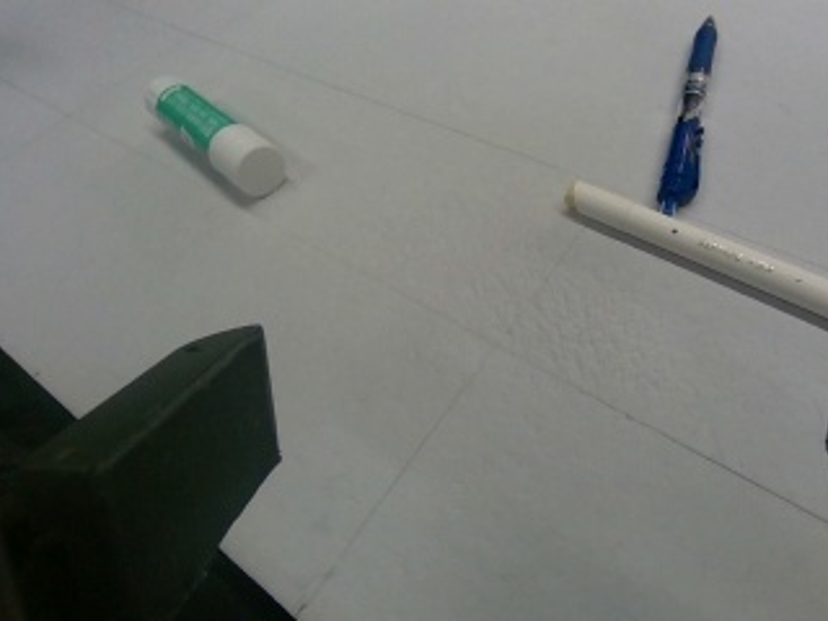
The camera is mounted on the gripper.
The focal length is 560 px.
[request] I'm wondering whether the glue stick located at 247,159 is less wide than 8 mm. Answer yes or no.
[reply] No
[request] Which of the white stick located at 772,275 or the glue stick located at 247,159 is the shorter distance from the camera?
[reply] white stick
